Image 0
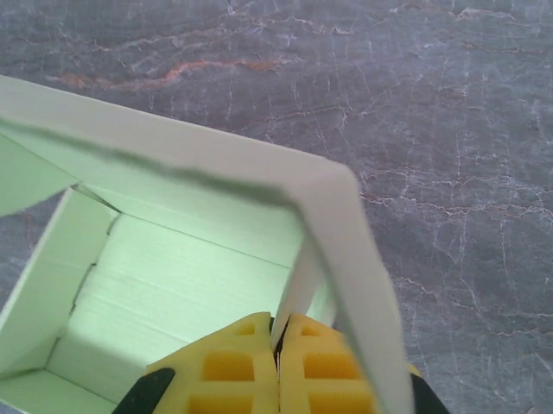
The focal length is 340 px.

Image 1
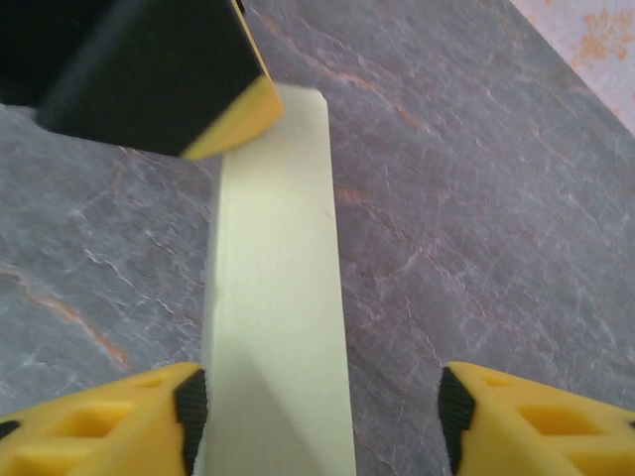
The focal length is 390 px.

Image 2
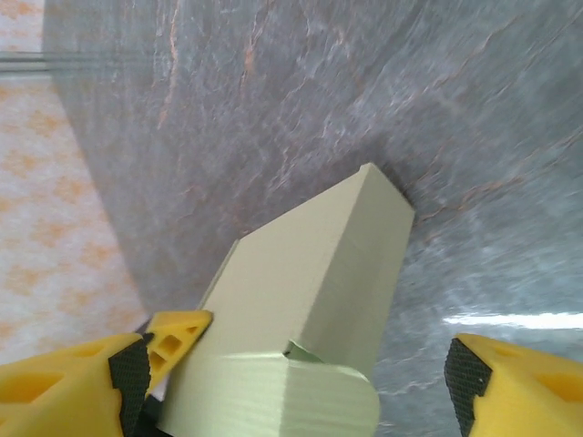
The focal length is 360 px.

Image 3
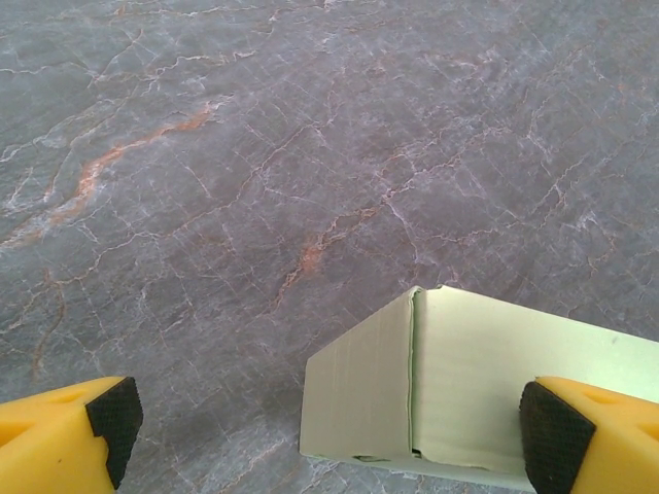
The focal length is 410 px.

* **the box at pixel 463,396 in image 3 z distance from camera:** 0.09 m.
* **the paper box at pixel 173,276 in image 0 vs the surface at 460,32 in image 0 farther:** The surface at 460,32 in image 0.
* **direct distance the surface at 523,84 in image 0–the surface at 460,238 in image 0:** 0.12 m.
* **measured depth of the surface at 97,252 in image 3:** 0.18 m.
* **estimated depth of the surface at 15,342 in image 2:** 0.60 m.
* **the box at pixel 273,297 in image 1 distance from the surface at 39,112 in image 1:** 0.08 m.
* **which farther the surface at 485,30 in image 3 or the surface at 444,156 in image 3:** The surface at 485,30 in image 3.
